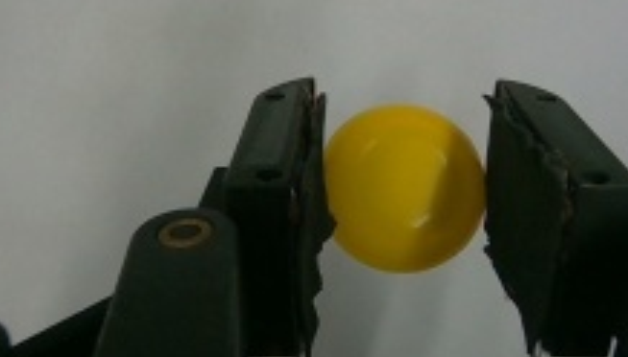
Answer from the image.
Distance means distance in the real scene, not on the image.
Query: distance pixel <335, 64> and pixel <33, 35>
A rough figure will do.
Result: 9 centimetres
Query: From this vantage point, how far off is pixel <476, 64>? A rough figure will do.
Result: 17 centimetres
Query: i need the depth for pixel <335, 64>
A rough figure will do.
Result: 17 centimetres
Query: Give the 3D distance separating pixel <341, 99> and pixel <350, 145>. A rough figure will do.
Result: 8 centimetres
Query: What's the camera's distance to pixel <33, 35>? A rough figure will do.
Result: 18 centimetres
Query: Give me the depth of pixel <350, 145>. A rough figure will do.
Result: 9 centimetres
